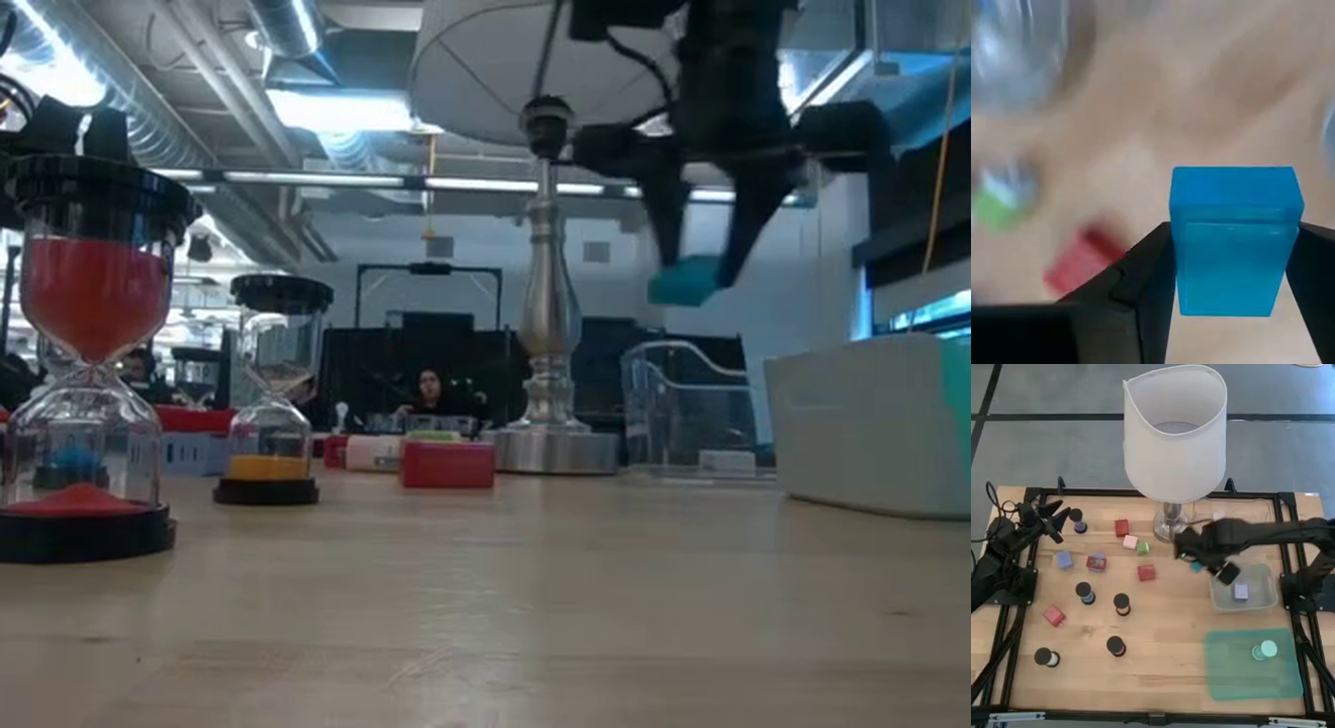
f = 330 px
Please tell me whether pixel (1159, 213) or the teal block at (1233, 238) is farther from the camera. pixel (1159, 213)
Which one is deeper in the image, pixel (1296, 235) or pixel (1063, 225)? pixel (1063, 225)
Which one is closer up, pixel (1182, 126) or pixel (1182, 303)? pixel (1182, 303)
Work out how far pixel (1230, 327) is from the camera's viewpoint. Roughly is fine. 262 millimeters
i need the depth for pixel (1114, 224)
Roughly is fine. 273 millimeters
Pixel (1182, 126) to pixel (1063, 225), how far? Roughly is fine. 135 millimeters
